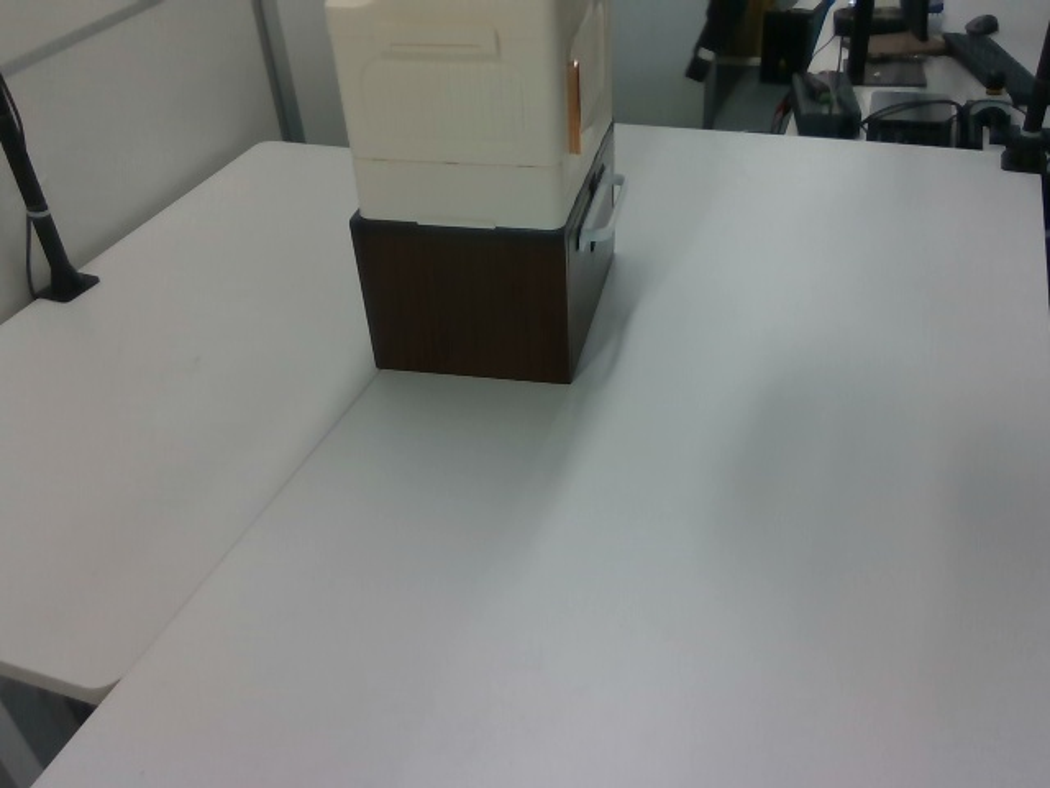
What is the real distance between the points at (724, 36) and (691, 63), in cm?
5.5
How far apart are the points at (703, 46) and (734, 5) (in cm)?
5.9
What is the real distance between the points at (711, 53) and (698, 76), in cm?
2.8
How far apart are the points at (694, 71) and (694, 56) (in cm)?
1.5
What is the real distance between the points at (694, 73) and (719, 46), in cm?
4.6
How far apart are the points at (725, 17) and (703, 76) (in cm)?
7.7
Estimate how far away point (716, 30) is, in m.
1.083
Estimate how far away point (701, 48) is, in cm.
101.8
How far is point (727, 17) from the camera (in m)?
0.974
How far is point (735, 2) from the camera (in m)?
0.972
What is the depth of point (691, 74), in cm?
104.3
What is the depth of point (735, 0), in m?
0.963
